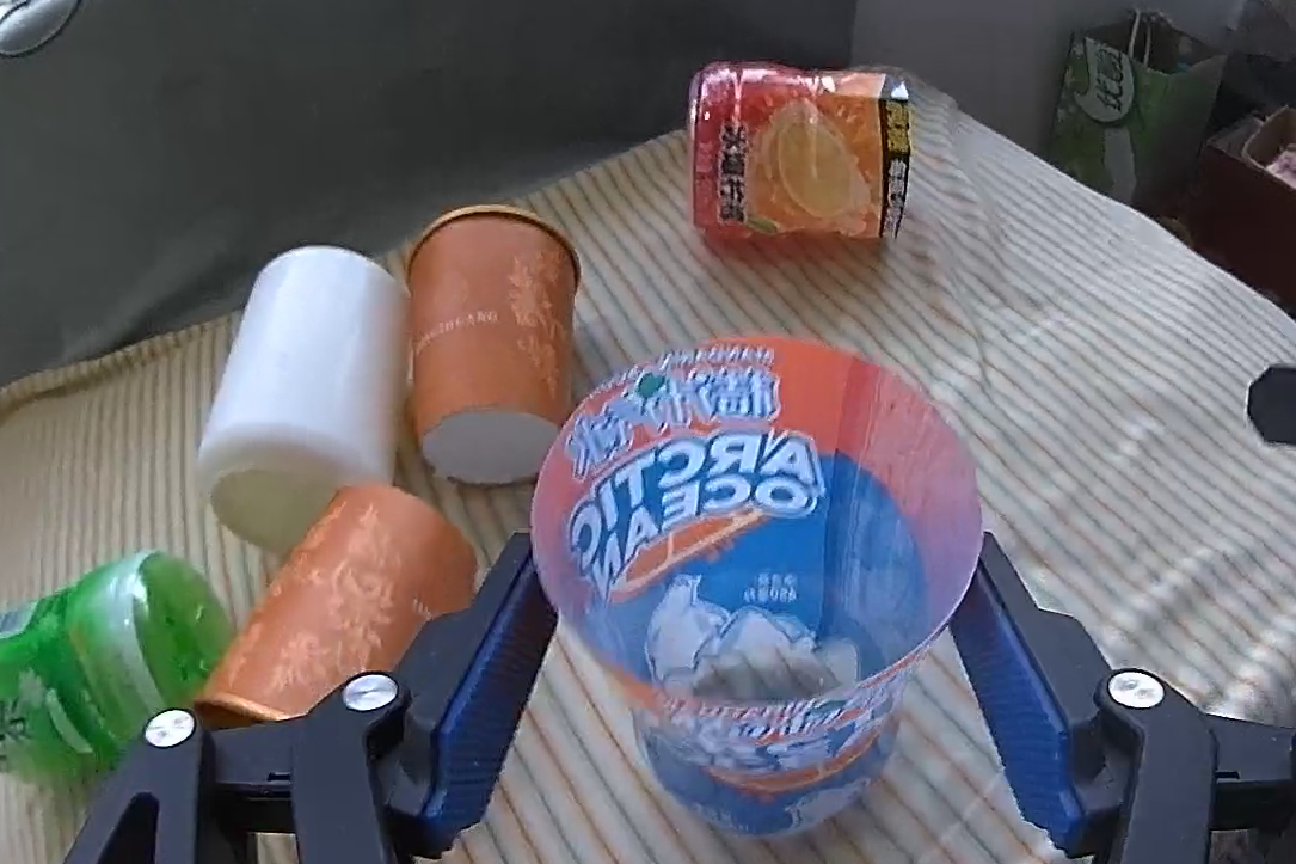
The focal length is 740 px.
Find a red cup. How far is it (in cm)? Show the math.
Pixel: (796, 157)
Edge pixels: (691, 154), (910, 154)
Size in pixels = 910 − 691 = 219 px
Real size ≈ 9.4 cm
Distance from the camera = focal length × real size ÷ size in pixels = 740 × 9.4 ÷ 219 = 31.8 cm
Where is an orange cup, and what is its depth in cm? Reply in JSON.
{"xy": [491, 344], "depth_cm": 23.1}
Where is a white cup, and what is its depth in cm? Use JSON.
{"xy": [307, 384], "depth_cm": 20.4}
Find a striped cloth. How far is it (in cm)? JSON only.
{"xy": [1067, 397], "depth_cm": 28.5}
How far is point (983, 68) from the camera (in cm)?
62.6
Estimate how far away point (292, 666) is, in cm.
13.5
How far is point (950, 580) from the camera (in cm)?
10.1
